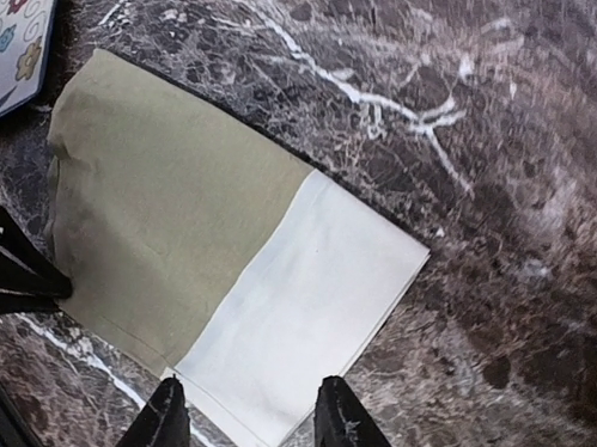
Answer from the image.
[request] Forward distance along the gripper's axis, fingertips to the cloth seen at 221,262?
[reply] About 135 mm.
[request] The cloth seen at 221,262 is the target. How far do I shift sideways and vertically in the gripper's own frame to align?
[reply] 17 mm to the left, 41 mm down.
